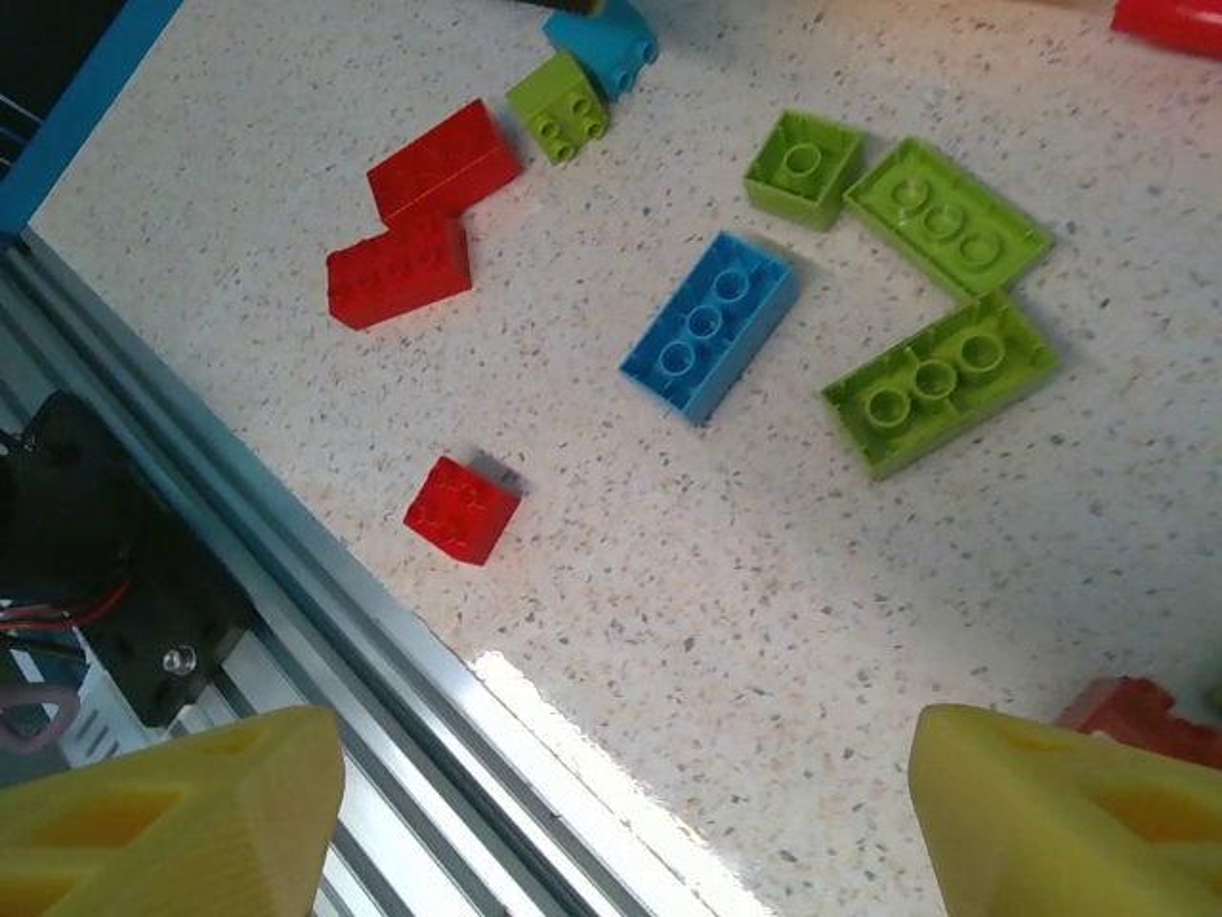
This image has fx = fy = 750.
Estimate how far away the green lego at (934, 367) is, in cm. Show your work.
Actual size ≈ 3.4 cm
Edges: (915, 336), (969, 426)
Size in the image = sqrt((969 - 915)^2 + (426 - 336)^2) = 105 px
Distance = focal length * actual size / size in the image = 750 * 3.4 / 105 = 24.3 cm
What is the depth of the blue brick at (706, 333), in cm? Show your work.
Actual size ≈ 6.4 cm
Edges: (660, 397), (766, 254)
Size in the image = sqrt((766 - 660)^2 + (397 - 254)^2) = 178 px
Distance = focal length * actual size / size in the image = 750 * 6.4 / 178 = 27.0 cm
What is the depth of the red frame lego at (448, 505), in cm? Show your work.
Actual size ≈ 3.5 cm
Edges: (421, 489), (499, 534)
Size in the image = sqrt((499 - 421)^2 + (534 - 489)^2) = 90 px
Distance = focal length * actual size / size in the image = 750 * 3.5 / 90 = 29.2 cm
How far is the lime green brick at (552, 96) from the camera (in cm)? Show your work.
Actual size ≈ 3.4 cm
Edges: (535, 72), (585, 141)
Size in the image = sqrt((585 - 535)^2 + (141 - 72)^2) = 85 px
Distance = focal length * actual size / size in the image = 750 * 3.4 / 85 = 30.0 cm
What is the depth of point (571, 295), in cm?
31.4
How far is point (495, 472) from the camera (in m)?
0.31
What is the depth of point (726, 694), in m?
0.25
